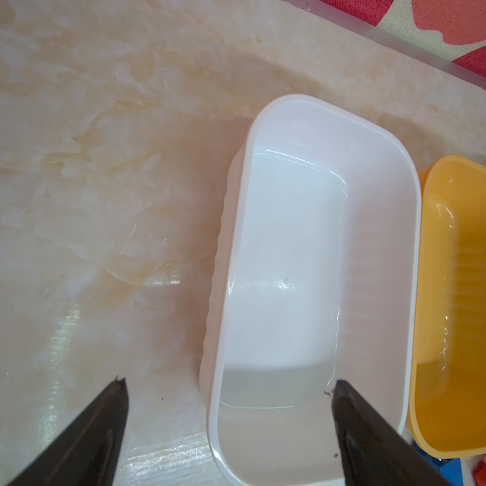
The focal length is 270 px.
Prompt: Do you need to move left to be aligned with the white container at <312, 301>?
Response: no

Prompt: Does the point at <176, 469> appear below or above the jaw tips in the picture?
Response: below

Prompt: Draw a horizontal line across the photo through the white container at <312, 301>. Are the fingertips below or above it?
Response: below

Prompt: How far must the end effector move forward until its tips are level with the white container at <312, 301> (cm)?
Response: roughly 14.2cm

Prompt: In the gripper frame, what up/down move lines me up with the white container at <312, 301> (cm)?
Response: 7.7cm down

